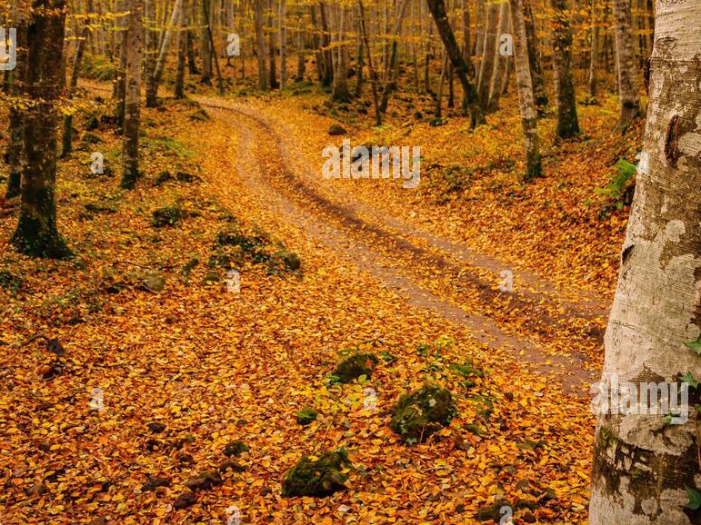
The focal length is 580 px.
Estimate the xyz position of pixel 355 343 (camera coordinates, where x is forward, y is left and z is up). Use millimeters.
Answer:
(8041, -73, -1088)

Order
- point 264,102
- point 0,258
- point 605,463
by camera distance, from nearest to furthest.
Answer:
1. point 605,463
2. point 0,258
3. point 264,102

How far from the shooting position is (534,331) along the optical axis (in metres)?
8.46

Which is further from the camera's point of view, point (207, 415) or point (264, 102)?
point (264, 102)

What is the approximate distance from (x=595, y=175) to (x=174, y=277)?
8.98 m

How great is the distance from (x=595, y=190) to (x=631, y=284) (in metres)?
10.7

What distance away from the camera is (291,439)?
6042 millimetres

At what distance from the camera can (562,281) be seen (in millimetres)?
9804

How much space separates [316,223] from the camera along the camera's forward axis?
45.7 feet

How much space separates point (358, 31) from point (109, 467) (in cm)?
2574

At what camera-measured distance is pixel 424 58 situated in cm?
3259

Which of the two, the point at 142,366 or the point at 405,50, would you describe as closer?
the point at 142,366

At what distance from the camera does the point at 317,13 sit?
32191mm

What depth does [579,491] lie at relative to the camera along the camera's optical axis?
15.8ft

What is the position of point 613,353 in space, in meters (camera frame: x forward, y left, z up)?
(1.98, -0.90, -0.31)

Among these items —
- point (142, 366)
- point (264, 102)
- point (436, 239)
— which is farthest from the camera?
point (264, 102)

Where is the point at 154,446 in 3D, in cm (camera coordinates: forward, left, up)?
(599, 193, -180)

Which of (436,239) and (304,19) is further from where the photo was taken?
(304,19)

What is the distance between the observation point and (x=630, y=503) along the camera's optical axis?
187 cm

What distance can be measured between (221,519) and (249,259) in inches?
264

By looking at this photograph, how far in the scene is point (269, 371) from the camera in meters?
7.46

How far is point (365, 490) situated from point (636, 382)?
366 cm

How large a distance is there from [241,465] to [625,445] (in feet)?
14.3
